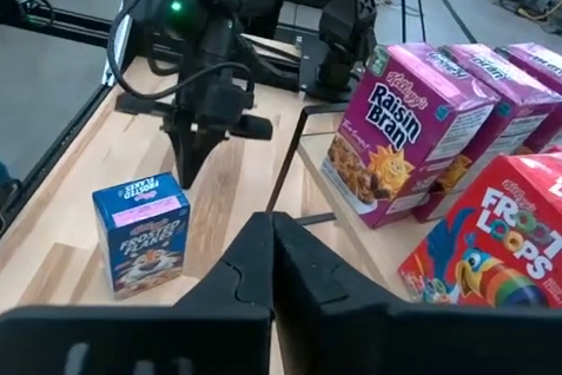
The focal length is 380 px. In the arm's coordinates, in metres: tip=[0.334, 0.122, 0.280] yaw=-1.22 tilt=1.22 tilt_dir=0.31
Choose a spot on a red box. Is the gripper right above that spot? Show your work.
Red box: at (509, 239)
Going straight down, the gripper lands: below the image
Error right in the image ≈ 0.139 m
Error up in the image ≈ 0.049 m
Image right, in the arm's axes = (cos(yaw), sin(yaw)) = (cos(-1.22), sin(-1.22)) = (0.344, -0.939)
Image up, in the arm's axes = (-sin(yaw), cos(yaw)) = (0.939, 0.344)
Move = error right × image right + error up × image up = 0.139 × (0.344, -0.939) + 0.049 × (0.939, 0.344) = (0.094, -0.114) m
New position = tip + move = (0.334, 0.122) + (0.094, -0.114) = (0.428, 0.008) m
Distance to move = √(0.094² + (-0.114)²) = 0.148 m
Lined up (within 0.02 m)? 0.148 ≥ 0.02, so no
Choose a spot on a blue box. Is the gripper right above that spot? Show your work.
Blue box: at (141, 234)
Going straight down, the gripper lands: below the image
Error right in the image ≈ -0.063 m
Error up in the image ≈ 0.135 m
Image right, in the arm's axes = (cos(yaw), sin(yaw)) = (cos(-1.22), sin(-1.22)) = (0.344, -0.939)
Image up, in the arm's axes = (-sin(yaw), cos(yaw)) = (0.939, 0.344)
Move = error right × image right + error up × image up = -0.063 × (0.344, -0.939) + 0.135 × (0.939, 0.344) = (0.105, 0.106) m
New position = tip + move = (0.334, 0.122) + (0.105, 0.106) = (0.439, 0.228) m
Distance to move = √(0.105² + 0.106²) = 0.149 m
Lined up (within 0.02 m)? 0.149 ≥ 0.02, so no
